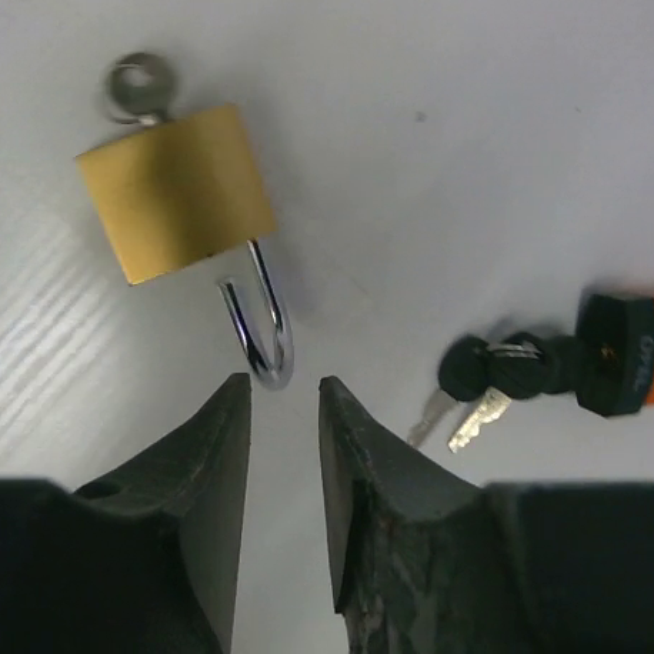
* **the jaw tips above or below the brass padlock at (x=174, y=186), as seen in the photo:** below
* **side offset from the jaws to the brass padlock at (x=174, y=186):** left by 3.1 centimeters
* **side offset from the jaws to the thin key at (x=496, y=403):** right by 7.9 centimeters
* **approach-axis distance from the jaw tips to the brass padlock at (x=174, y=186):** 4.7 centimeters
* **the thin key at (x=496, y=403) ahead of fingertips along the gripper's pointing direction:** 2.9 centimeters
